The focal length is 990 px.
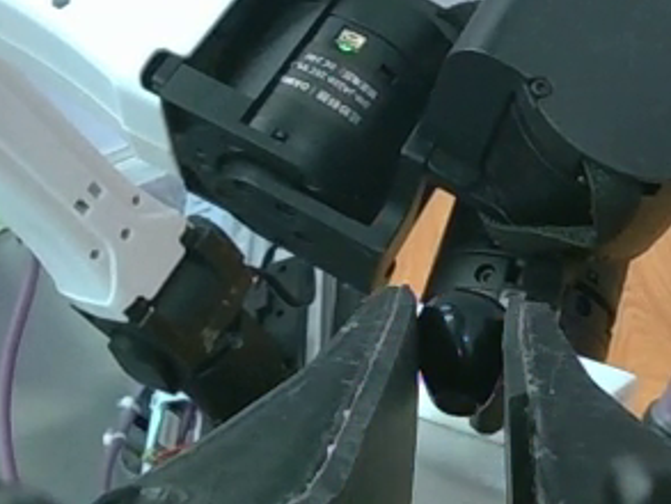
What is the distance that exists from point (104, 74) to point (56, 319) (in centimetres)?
56.8

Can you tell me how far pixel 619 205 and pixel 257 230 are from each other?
12.5 cm

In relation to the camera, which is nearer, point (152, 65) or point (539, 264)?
point (539, 264)

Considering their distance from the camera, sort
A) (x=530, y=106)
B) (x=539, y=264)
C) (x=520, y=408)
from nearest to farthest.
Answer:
1. (x=520, y=408)
2. (x=530, y=106)
3. (x=539, y=264)

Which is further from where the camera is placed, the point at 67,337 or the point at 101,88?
the point at 67,337

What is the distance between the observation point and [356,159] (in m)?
0.275

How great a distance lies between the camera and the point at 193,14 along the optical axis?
0.951 ft

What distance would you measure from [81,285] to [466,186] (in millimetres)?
328

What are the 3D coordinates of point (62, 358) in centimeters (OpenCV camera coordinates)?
(-20.0, 7.9, 79.3)

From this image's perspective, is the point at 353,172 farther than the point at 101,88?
No

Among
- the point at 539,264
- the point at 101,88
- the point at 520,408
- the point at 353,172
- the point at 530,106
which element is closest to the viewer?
the point at 520,408

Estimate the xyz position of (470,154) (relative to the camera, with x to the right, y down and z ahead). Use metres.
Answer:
(0.034, -0.024, 0.243)

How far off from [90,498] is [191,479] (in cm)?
63.9

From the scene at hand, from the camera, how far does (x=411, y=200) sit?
10.58 inches

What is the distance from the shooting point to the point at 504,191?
23.8 cm

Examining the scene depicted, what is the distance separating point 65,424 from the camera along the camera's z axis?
74.4cm

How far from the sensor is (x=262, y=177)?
0.281 m

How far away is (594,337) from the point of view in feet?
0.872

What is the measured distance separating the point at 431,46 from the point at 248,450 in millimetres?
217

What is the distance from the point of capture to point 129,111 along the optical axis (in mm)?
296

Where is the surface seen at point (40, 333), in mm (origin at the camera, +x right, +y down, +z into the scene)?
(-227, 62, 828)

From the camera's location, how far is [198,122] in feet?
0.915

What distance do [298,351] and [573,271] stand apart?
0.431 m
